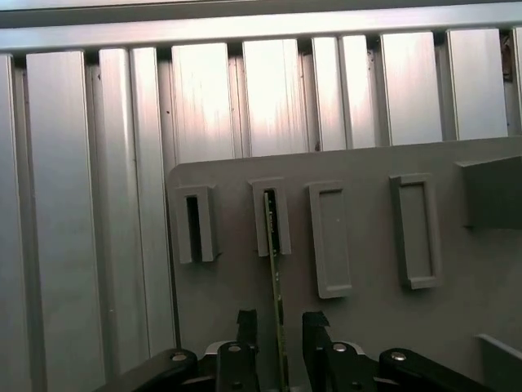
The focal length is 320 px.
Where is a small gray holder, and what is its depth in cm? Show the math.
Pixel: (416, 220)
Edge pixels: (411, 174), (422, 287)
Size in pixels = sqrt((422 - 411)**2 + (287 - 174)**2) = 114 px
True size ~ 5.8 cm
Distance = focal length * true size / size in pixels = 320 * 5.8 / 114 = 16.3 cm
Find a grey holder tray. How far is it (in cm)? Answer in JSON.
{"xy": [392, 251], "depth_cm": 17.3}
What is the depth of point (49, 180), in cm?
17.6
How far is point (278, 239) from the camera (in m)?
0.153
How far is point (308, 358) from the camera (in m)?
0.127
